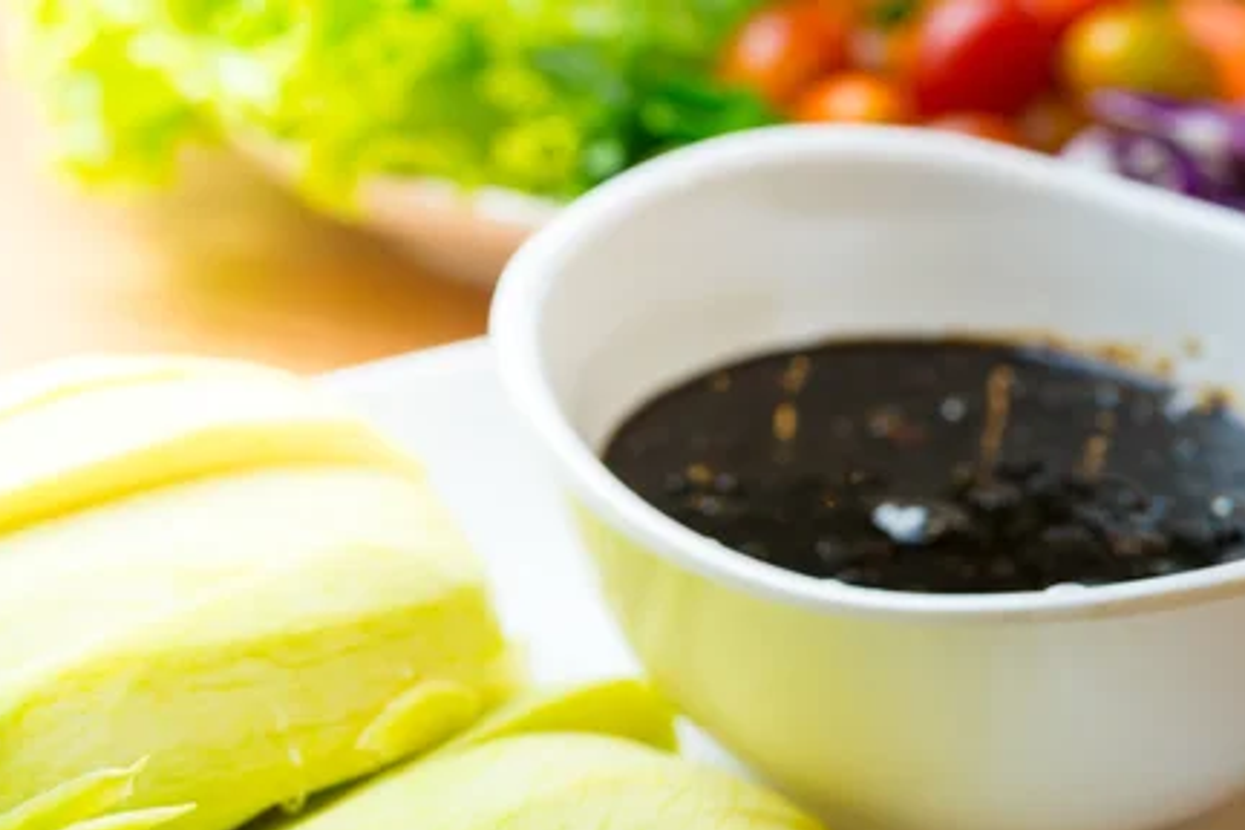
Input: Compute the depth of the cherry tomato located at (854, 102) in camera coordinates.
A. 40 inches
B. 61 inches
C. 18 inches
D. 27 inches
Output: C
Input: What's the range from the camera to the dark brown sauce?
A. 21 inches
B. 68 inches
C. 12 inches
D. 38 inches
Output: C
Input: How far from the camera would you say pixel (586, 364) is?
A. 12 inches
B. 20 inches
Output: A
